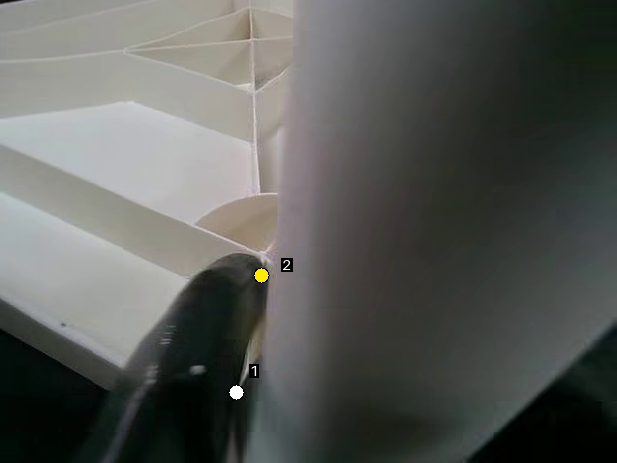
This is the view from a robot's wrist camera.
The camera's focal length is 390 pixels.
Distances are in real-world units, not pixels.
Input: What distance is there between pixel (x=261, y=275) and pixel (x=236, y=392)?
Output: 21 mm
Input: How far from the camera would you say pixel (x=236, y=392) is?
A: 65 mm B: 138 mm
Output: A: 65 mm
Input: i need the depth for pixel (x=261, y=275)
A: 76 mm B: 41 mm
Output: A: 76 mm
